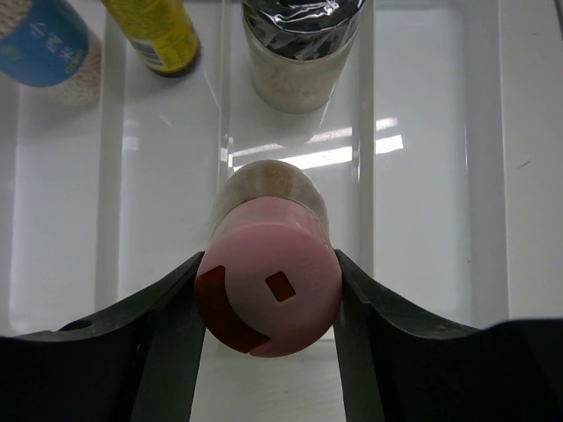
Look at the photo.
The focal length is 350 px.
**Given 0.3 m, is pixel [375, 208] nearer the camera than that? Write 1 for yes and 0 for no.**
1

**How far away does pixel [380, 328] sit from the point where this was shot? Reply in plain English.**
From the viewpoint of this photo, pixel [380, 328] is 0.072 m away.

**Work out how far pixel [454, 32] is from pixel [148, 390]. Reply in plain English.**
Pixel [454, 32] and pixel [148, 390] sit about 0.315 m from each other.

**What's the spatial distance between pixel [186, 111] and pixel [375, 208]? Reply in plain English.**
The straight-line distance between pixel [186, 111] and pixel [375, 208] is 0.159 m.

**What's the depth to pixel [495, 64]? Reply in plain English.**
The camera is separated from pixel [495, 64] by 0.258 m.

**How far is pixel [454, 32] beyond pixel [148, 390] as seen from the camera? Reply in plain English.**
Compared with pixel [148, 390], pixel [454, 32] is farther from the lens by 0.195 m.

